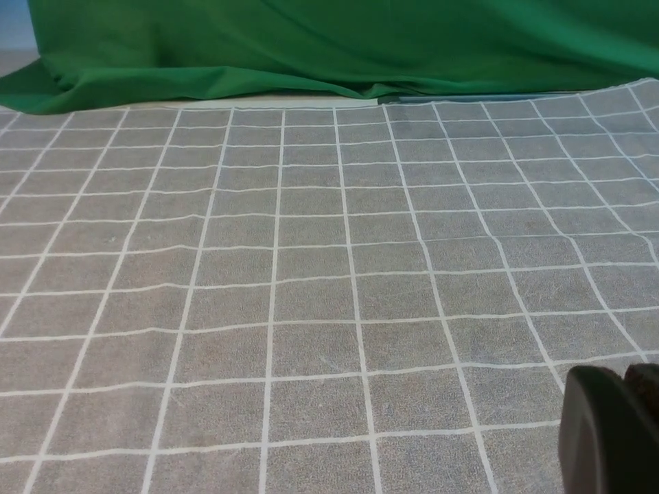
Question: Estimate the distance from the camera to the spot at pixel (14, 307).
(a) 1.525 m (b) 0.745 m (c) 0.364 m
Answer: c

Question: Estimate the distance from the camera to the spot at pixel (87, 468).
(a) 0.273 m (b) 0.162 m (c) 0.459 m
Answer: a

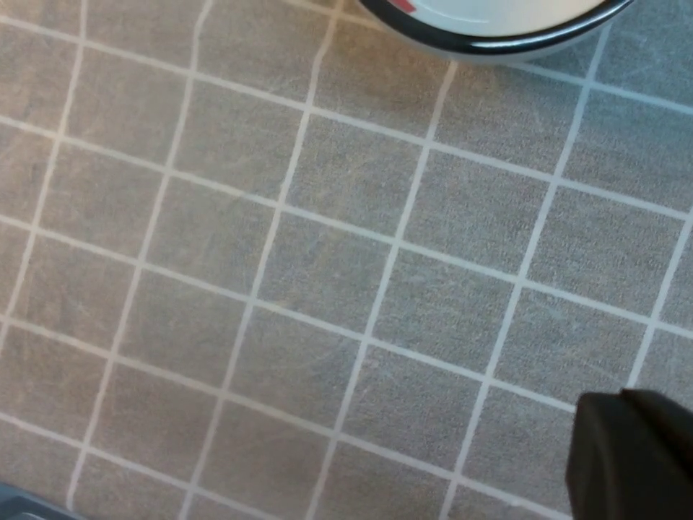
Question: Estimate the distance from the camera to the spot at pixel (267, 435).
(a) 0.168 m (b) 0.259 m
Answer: b

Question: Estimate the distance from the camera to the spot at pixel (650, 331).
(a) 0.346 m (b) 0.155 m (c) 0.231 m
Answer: c

